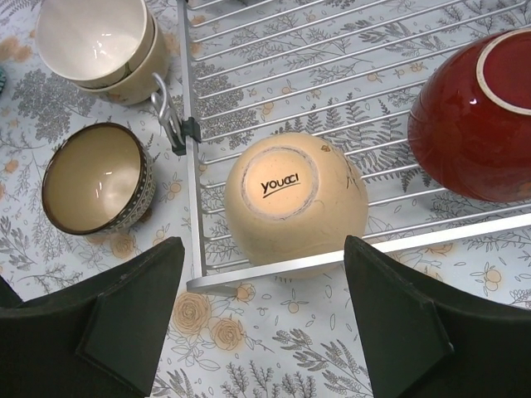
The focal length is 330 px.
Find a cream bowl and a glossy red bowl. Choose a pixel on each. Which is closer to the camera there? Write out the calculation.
Cream bowl: at (93, 41), depth ≈ 36.5 cm
Glossy red bowl: at (469, 126), depth ≈ 19.7 cm
Compare the depths: 19.7 < 36.5
Closer: glossy red bowl
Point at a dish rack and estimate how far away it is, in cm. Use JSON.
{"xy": [220, 278], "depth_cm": 20.7}
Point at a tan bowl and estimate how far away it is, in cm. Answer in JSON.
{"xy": [98, 182], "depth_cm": 34.8}
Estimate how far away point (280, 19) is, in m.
0.38
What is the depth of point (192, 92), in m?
0.30
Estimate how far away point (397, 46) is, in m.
0.33
